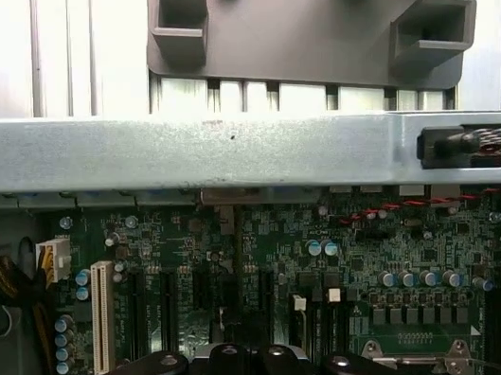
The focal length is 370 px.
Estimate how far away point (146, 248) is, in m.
0.235
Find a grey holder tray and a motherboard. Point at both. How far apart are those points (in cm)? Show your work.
Grey holder tray: at (348, 30), depth: about 24.2 cm
Motherboard: at (374, 272), depth: about 23.4 cm
Offset across the image: about 15.7 cm
Depth offset = 24.2 - 23.4 = 0.8 cm
Straight-line distance = sqrt(offset across the image^2 + depth offset^2) = sqrt(15.7^2 + 0.8^2) = 15.7 cm
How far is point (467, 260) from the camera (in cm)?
23.3
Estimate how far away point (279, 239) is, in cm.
23.4
